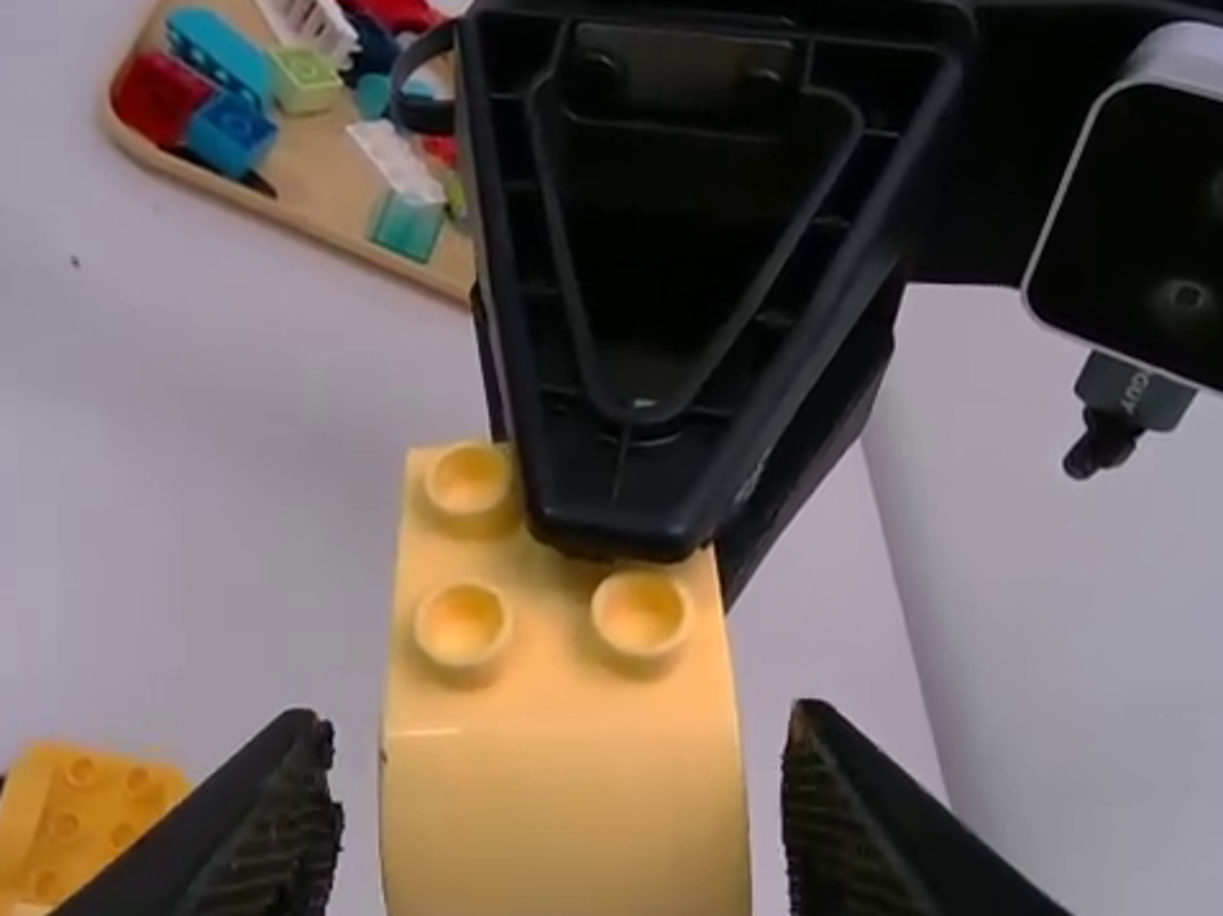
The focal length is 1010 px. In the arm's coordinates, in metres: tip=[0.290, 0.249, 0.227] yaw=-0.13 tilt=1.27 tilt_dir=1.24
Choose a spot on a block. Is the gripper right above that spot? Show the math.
Block: at (564, 848)
Spot straight below the gripper: (560, 763)
Gap right in the image ≈ -0.002 m
Gap up in the image ≈ -0.009 m
Image right, in the arm's axes = (cos(yaw), sin(yaw)) = (cos(-0.13), sin(-0.13)) = (0.992, -0.130)
Image up, in the arm's axes = (-sin(yaw), cos(yaw)) = (0.130, 0.992)
Move = gap right × image right + gap up × image up = -0.002 × (0.992, -0.130) + (-0.009) × (0.130, 0.992) = (-0.003, -0.009) m
Goal = tip + move = (0.290, 0.249) + (-0.003, -0.009) = (0.287, 0.240) m
Distance to move = √((-0.003)² + (-0.009)²) = 0.009 m
Lined up (within 0.02 m)? 0.009 < 0.02, so yes
